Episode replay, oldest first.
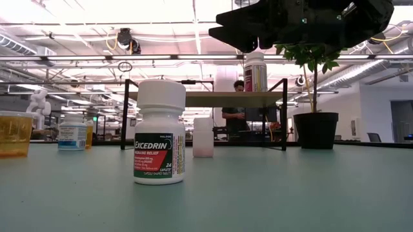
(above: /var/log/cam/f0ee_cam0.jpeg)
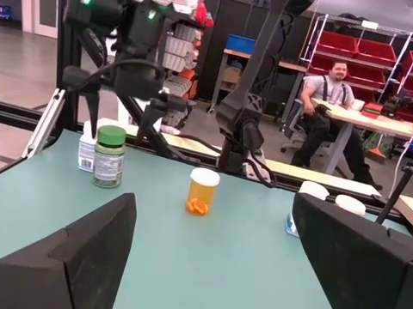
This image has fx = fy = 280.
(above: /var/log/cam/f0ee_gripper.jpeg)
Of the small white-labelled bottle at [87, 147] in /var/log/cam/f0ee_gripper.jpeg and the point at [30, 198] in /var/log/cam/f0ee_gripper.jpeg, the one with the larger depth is the small white-labelled bottle at [87, 147] in /var/log/cam/f0ee_gripper.jpeg.
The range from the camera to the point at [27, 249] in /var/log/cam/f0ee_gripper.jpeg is 0.06 m.
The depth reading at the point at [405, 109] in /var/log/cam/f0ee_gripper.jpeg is 2.94 m.
